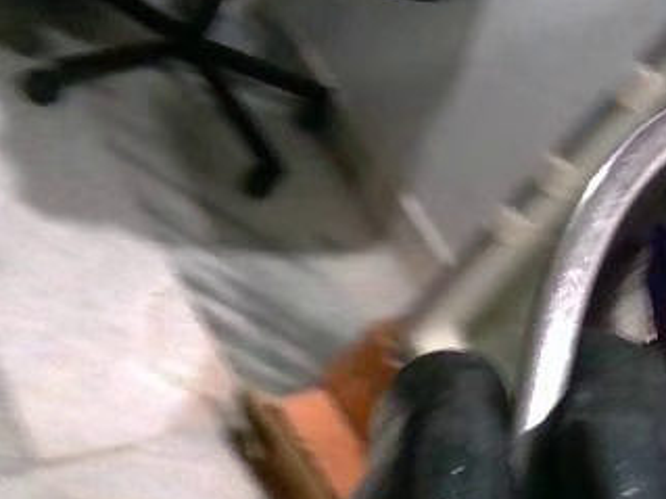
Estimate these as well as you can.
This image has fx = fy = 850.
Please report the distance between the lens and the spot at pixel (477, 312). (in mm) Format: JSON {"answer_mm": 1047}
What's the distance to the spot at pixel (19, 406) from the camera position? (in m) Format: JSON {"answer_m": 0.988}
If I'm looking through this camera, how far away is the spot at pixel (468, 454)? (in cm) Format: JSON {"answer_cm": 6.8}
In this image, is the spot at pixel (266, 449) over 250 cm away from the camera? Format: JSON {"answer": false}
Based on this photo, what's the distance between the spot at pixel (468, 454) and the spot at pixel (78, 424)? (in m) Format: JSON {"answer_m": 1.005}
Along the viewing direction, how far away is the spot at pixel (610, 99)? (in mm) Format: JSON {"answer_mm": 839}
